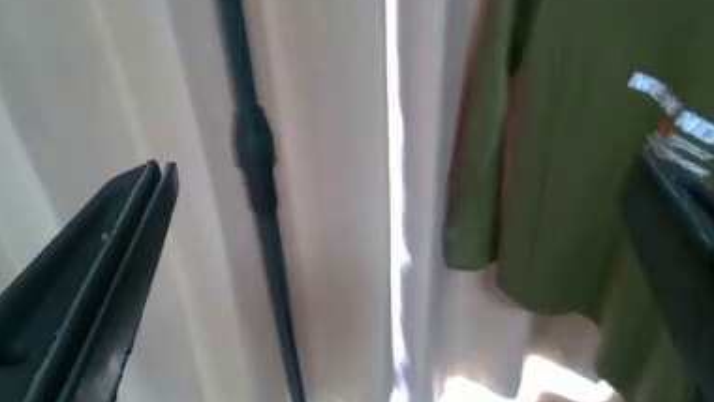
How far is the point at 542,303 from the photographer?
2.569 feet

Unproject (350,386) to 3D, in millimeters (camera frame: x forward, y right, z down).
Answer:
(1029, -10, 310)

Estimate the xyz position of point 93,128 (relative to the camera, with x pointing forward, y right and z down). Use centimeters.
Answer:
(64.5, -27.6, -7.6)

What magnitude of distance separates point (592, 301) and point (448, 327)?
0.861 ft

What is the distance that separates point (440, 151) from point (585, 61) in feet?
0.639

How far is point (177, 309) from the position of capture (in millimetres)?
866

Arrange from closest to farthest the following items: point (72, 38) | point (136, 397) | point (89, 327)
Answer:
point (89, 327) → point (72, 38) → point (136, 397)

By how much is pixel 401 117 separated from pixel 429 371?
0.490m

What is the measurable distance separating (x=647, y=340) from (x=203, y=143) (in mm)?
534

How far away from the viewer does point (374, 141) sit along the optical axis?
2.299 feet

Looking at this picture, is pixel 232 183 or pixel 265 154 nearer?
pixel 265 154

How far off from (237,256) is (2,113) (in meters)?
0.320

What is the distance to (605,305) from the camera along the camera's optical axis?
2.343ft

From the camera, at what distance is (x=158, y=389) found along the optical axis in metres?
0.945

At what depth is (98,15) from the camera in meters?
0.591

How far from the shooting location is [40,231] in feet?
2.273

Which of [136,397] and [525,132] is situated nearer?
[525,132]

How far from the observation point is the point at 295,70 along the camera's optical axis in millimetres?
659

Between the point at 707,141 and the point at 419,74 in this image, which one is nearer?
the point at 707,141

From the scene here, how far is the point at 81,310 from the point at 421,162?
2.031 ft

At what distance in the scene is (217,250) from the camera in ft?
2.597

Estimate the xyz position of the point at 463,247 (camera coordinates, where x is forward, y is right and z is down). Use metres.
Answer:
(0.810, 0.140, 0.061)

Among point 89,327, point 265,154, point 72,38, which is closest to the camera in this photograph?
point 89,327
